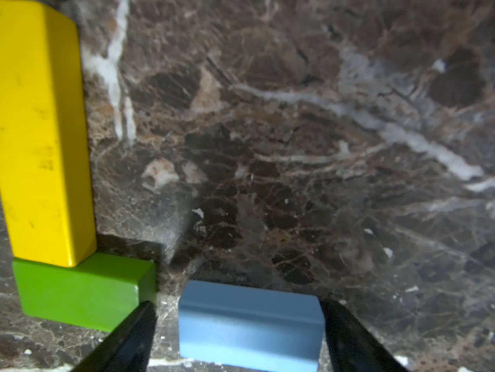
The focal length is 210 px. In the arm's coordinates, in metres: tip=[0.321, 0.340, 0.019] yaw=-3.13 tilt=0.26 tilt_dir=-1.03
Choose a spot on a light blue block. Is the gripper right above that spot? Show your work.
Light blue block: pixel (249, 325)
Where the gripper would land: (239, 308)
Offset right in the image ≈ 0.006 m
Offset up in the image ≈ 0.007 m, ignoring height (the point only appears below the landing spot because of the viewpoint)
Image right, in the arm's axes = (cos(yaw), sin(yaw)) = (cos(-3.13), sin(-3.13)) = (-1.000, -0.012)
Image up, in the arm's axes = (-sin(yaw), cos(yaw)) = (0.012, -1.000)
Move = offset right · image right + offset up · image up = 0.006 · (-1.000, -0.012) + 0.007 · (0.012, -1.000) = (-0.006, -0.007) m
Target = tip + move = (0.321, 0.340) + (-0.006, -0.007) = (0.315, 0.333) m
Length of the move = √((-0.006)² + (-0.007)²) = 0.009 m
Lined up (within 0.02 m)? 0.009 < 0.02, so yes
